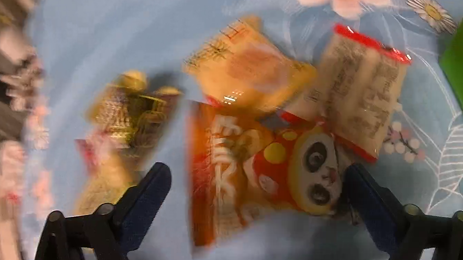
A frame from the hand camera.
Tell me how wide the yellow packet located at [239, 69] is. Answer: Best guess: 5.8cm.
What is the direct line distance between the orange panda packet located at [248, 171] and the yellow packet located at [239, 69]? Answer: Looks like 7.4cm.
